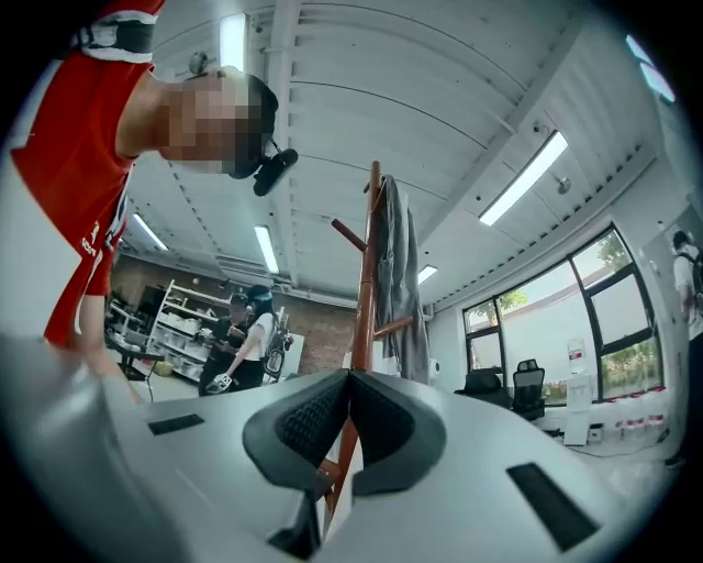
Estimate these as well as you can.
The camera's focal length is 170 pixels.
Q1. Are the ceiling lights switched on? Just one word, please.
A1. Yes

Q2. Could you estimate how far the point at <322, 216> is from the camera? Reply in plain English.
A2. From where the picture was taken, the point at <322, 216> is about 2.3 m away.

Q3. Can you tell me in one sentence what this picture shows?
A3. A fisheye view from a gripper in a busy indoor workspace, with a wooden coat stand straight ahead and several people around the room.

Q4. How far back from the lens is the rack located at <369, 256>? Reply in plain English.
A4. The camera is separated from the rack located at <369, 256> by 0.3 m.

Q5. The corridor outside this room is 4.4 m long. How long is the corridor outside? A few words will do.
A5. 4.4 m long

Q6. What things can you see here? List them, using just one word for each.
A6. People, gripper, stand, clothing, chairs, windows, shelves

